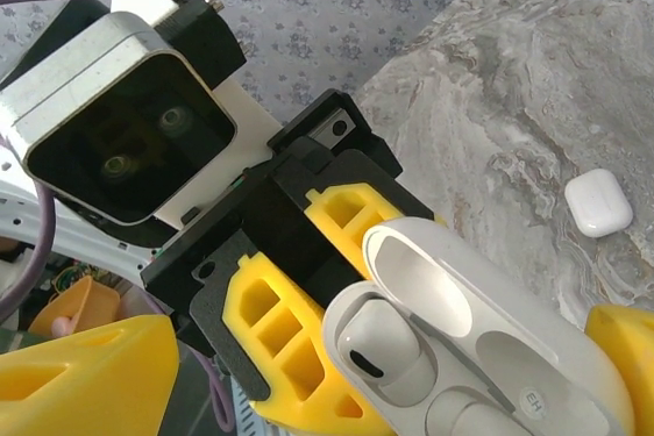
Q: If the image were mirrored left to right before planning, on which side, right or left, would the case at (482, 344) appear?
A: Left
Q: On a centred gripper, which side is a bumper pad against the case at (482, 344) least needed, right or left?
A: Left
